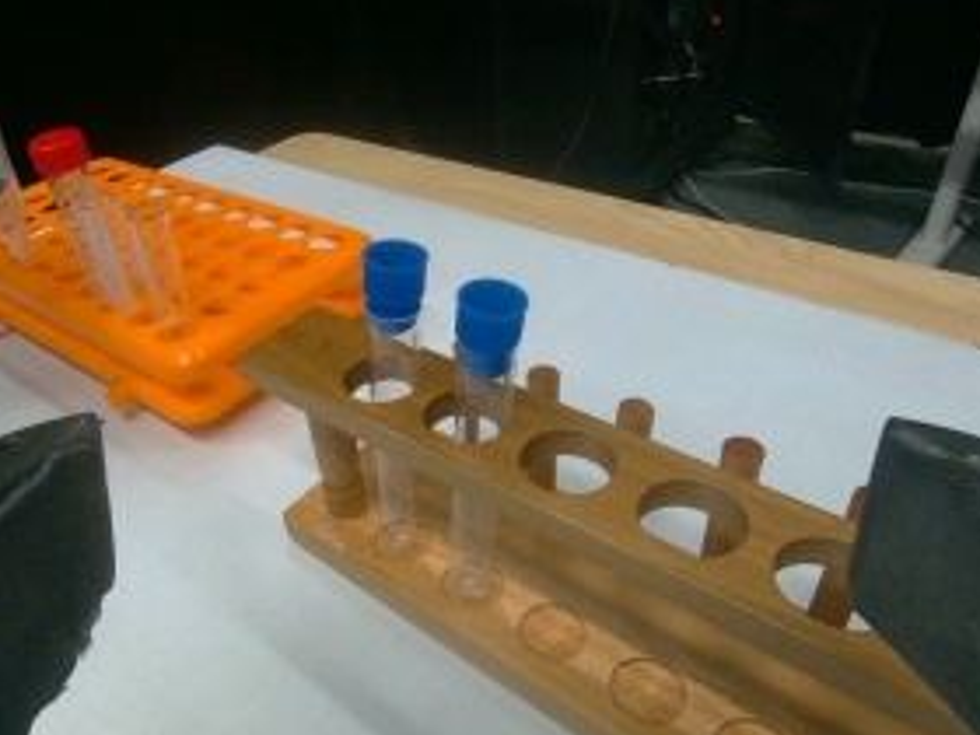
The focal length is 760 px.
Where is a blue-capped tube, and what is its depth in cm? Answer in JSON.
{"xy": [491, 299], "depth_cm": 17.4}
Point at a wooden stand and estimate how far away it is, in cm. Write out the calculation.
Pixel: (750, 701)
Edges: (558, 718), (744, 439)
Apparent size = √((744 − 558)² + (718 − 439)²) = 335 px
Physical size ≈ 9.1 cm
Distance from the camera = focal length × physical size ÷ apparent size = 760 × 9.1 ÷ 335 = 20.6 cm
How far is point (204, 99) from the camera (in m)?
1.424
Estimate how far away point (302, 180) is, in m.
0.549
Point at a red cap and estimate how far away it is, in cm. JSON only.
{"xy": [61, 148], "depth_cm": 28.9}
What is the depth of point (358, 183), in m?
0.532
